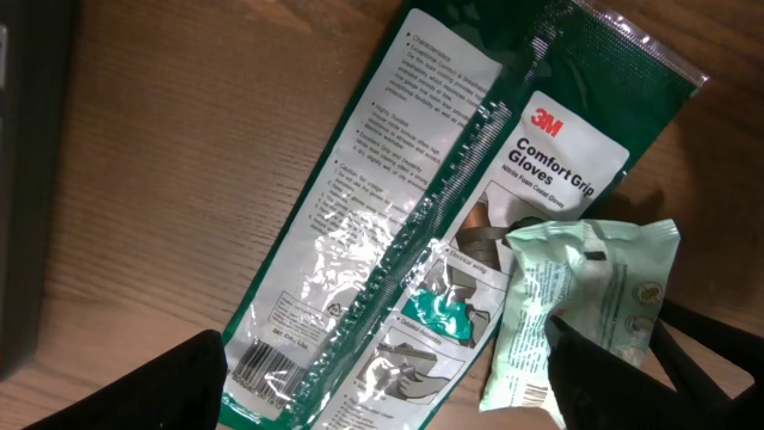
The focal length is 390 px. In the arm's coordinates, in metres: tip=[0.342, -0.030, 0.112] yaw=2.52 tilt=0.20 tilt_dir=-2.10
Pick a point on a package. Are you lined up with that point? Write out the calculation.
Package: at (518, 97)
Where the gripper would land: (387, 225)
Gap right in the picture ≈ 0.062 m
Gap up in the picture ≈ 0.065 m
Picture right, in the arm's axes = (cos(yaw), sin(yaw)) = (cos(2.52), sin(2.52)) = (-0.813, 0.582)
Picture up, in the arm's axes = (-sin(yaw), cos(yaw)) = (-0.582, -0.813)
Move = gap right × picture right + gap up × picture up = 0.062 × (-0.813, 0.582) + 0.065 × (-0.582, -0.813) = (-0.088, -0.017) m
Target = tip + move = (0.342, -0.030) + (-0.088, -0.017) = (0.254, -0.047) m
Distance to move = √((-0.088)² + (-0.017)²) = 0.090 m
Lined up (within 0.02 m)? 0.090 ≥ 0.02, so no
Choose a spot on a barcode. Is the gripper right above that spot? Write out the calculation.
Barcode: at (266, 372)
Where the gripper would land: (387, 225)
Gap right in the picture ≈ -0.075 m
Gap up in the picture ≈ -0.098 m
Picture right, in the arm's axes = (cos(yaw), sin(yaw)) = (cos(2.52), sin(2.52)) = (-0.813, 0.582)
Picture up, in the arm's axes = (-sin(yaw), cos(yaw)) = (-0.582, -0.813)
Move = gap right × picture right + gap up × picture up = -0.075 × (-0.813, 0.582) + (-0.098) × (-0.582, -0.813) = (0.118, 0.036) m
Target = tip + move = (0.342, -0.030) + (0.118, 0.036) = (0.460, 0.006) m
Distance to move = √(0.118² + 0.036²) = 0.123 m
Lined up (within 0.02 m)? 0.123 ≥ 0.02, so no
